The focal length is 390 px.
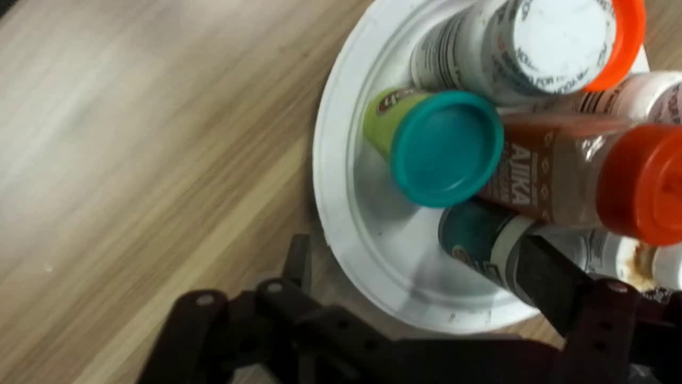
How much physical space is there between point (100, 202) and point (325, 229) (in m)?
0.10

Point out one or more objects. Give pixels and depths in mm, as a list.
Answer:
- teal lid [448,149]: 164 mm
- dark-labelled jar [479,238]: 205 mm

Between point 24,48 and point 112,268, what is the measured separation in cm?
10.0

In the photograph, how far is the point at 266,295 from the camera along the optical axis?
0.363 feet

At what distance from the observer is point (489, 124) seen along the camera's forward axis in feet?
0.53

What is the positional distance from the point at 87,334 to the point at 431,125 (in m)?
0.19

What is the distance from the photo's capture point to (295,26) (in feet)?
0.61

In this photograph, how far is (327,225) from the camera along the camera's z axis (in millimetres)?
192

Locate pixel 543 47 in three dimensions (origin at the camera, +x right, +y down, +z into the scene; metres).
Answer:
(0.068, -0.050, 0.132)

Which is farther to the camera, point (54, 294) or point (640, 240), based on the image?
point (54, 294)

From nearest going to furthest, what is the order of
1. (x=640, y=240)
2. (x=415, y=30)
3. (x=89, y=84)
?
(x=640, y=240) → (x=89, y=84) → (x=415, y=30)

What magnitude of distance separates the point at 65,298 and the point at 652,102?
0.923 feet

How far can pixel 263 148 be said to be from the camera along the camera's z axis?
194mm

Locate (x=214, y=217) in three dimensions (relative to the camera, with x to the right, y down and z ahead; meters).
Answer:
(-0.064, 0.012, 0.195)

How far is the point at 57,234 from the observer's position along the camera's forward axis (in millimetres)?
176

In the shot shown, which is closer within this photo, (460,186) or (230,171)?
(460,186)

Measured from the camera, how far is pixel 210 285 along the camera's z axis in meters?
0.20

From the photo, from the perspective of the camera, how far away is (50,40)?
0.523 feet
